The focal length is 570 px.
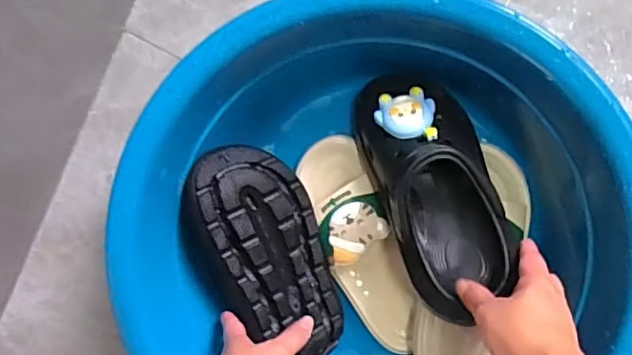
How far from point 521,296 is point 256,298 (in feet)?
0.832

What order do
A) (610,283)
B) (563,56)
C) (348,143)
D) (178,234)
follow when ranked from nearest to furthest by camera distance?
(563,56) < (610,283) < (178,234) < (348,143)

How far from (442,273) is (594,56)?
0.288 m

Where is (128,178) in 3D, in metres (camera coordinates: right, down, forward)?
(-0.165, 0.001, 0.503)

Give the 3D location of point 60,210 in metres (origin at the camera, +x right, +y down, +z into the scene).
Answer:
(-0.305, 0.040, 0.685)

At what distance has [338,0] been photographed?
46.3 centimetres

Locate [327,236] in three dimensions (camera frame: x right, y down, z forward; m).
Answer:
(0.012, 0.061, 0.593)

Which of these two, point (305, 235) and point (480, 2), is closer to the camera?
point (480, 2)

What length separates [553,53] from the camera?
445mm

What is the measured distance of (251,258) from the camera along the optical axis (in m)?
0.547

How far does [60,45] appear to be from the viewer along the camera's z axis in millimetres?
571

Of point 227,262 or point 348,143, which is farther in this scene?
point 348,143

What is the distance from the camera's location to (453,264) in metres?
0.517

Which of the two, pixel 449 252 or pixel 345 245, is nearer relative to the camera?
pixel 449 252

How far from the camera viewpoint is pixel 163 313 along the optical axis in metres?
0.529

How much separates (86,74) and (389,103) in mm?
344

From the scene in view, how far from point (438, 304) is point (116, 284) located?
0.936 ft

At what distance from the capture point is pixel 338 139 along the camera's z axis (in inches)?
24.29

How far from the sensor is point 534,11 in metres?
0.592

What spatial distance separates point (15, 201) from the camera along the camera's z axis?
613mm

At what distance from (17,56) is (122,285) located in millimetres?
229

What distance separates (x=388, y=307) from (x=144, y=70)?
0.382m

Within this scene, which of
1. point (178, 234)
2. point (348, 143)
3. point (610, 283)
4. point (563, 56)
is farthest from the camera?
point (348, 143)
